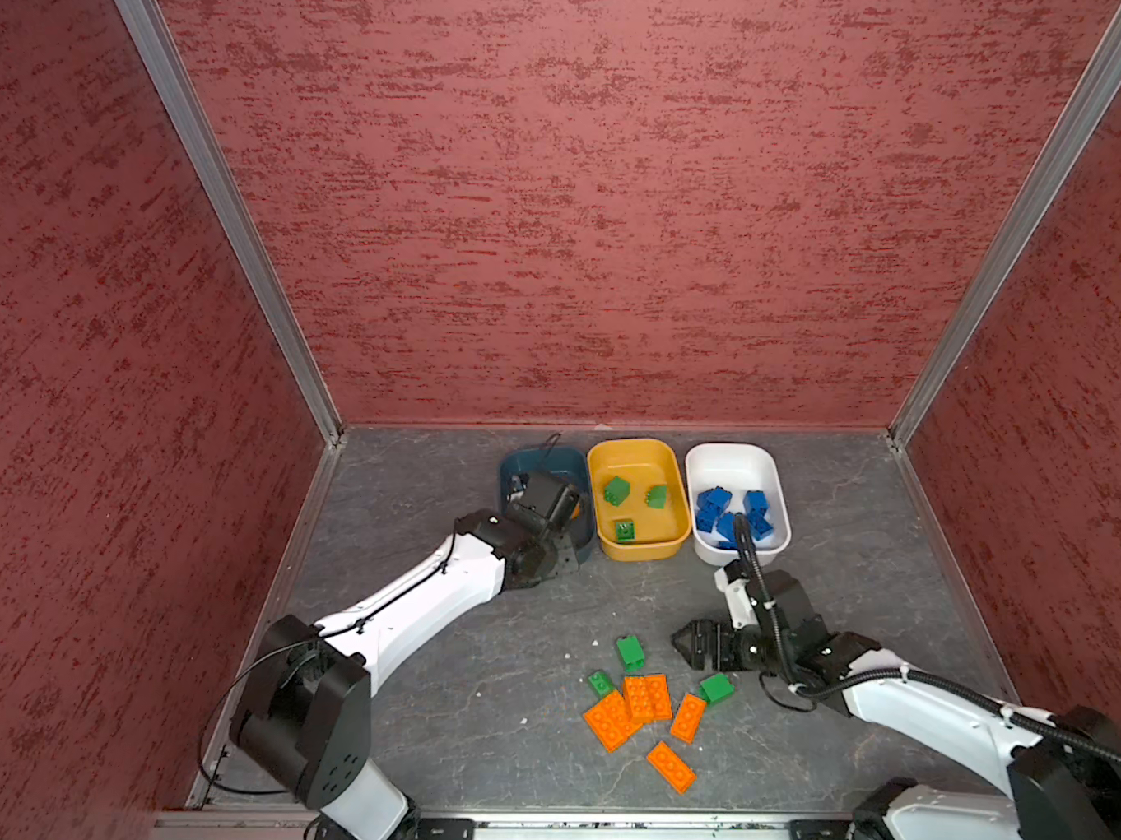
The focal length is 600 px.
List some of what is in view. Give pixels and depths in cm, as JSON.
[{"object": "blue lego flat", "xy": [706, 512], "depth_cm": 106.6}, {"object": "blue lego pair", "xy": [710, 504], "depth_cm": 104.9}, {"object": "green lego in yellow bin", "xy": [617, 490], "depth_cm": 111.7}, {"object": "yellow plastic bin", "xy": [640, 484], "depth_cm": 113.3}, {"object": "blue lego small", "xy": [755, 502], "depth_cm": 108.9}, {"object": "green lego", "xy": [632, 654], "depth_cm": 90.5}]
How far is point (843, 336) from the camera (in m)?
1.092
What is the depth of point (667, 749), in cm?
83.6
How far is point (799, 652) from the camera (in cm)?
68.0
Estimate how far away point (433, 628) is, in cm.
54.1
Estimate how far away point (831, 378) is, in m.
1.163
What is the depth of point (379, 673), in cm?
47.7
